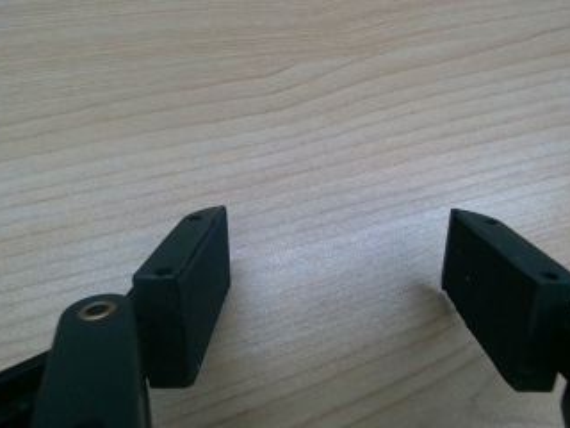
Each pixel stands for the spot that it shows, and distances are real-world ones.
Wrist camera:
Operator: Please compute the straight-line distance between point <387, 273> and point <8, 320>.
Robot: 10.5 cm
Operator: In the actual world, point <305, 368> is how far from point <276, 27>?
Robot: 13.9 cm
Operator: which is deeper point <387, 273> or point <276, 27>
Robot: Point <276, 27>
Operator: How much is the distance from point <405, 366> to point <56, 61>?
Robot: 16.7 cm
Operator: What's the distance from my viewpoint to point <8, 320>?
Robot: 10.6 cm
